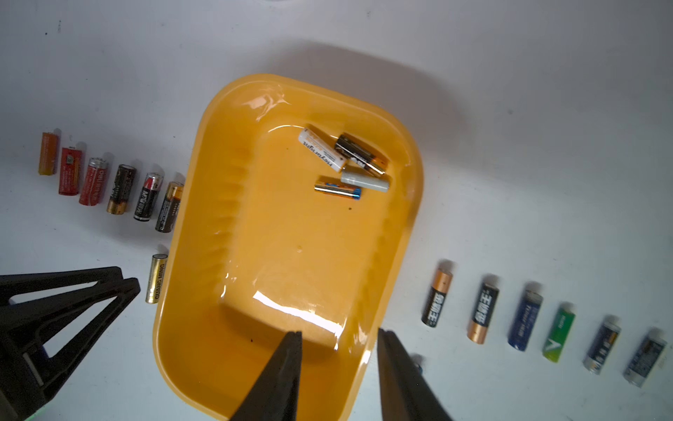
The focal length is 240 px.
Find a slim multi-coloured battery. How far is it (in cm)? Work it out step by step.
Location: (564, 318)
Opposite edges: (548, 359), (567, 309)
Span in pixels = sqrt((567 - 548)^2 + (359 - 309)^2) = 53 px
Actual span: about 4.4 cm
Distance from the camera = focal length * actual span / span in pixels = 240 * 4.4 / 53 = 19.9 cm
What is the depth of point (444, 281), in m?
0.206
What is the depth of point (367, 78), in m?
0.213
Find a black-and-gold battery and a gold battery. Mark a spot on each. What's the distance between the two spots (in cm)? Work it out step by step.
Black-and-gold battery: at (124, 176), depth: about 23.6 cm
Gold battery: at (157, 269), depth: about 23.9 cm
Offset in the image plane: about 9.3 cm
Depth offset = 23.9 - 23.6 = 0.3 cm
Straight-line distance = sqrt(offset in the image plane^2 + depth offset^2) = sqrt(9.3^2 + 0.3^2) = 9.3 cm
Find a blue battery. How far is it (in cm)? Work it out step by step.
Location: (531, 300)
Opposite edges: (515, 348), (534, 292)
Span in pixels = sqrt((534 - 515)^2 + (348 - 292)^2) = 59 px
Actual span: about 4.8 cm
Distance from the camera = focal length * actual span / span in pixels = 240 * 4.8 / 59 = 19.5 cm
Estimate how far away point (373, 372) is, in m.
0.232
